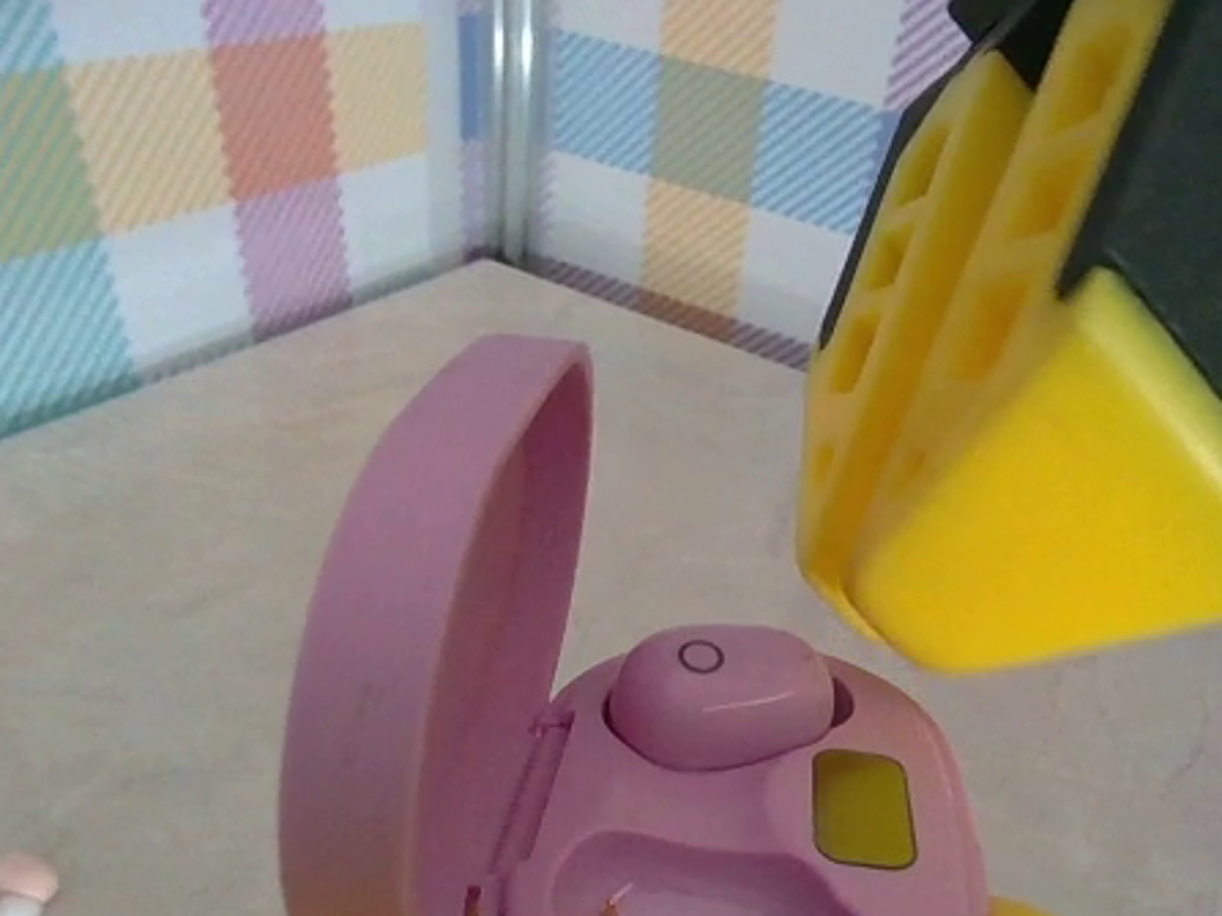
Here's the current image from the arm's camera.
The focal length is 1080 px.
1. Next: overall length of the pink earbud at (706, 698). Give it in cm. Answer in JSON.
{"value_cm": 2.0}
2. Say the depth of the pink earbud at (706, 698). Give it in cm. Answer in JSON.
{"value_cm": 9.5}
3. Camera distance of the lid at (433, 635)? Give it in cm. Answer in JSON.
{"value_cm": 5.8}
